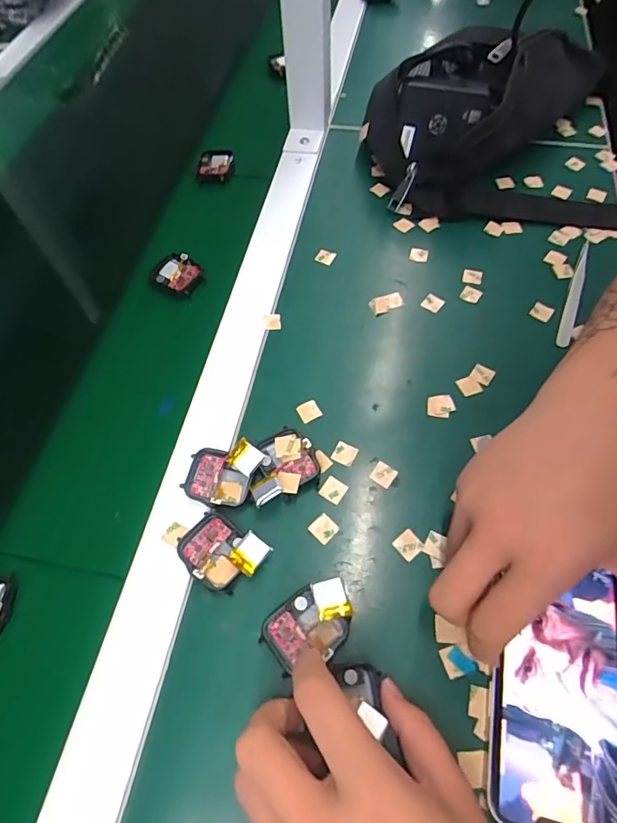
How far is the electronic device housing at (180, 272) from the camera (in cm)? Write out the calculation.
Edges: (185, 253), (153, 288)
Physical span ≈ 4.2 cm
Span in pixels = √((185 − 153)² + (288 − 253)²) = 47 px
Focal length ≈ 480 px
Distance = focal length × physical span / span in pixels = 480 × 4.2 / 47 = 42.9 cm
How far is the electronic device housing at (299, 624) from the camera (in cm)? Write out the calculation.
Edges: (261, 640), (343, 582)
Physical span ≈ 5.8 cm
Span in pixels = √((343 − 261)² + (640 − 582)²) = 100 px
Distance = focal length × physical span / span in pixels = 480 × 5.8 / 100 = 27.8 cm
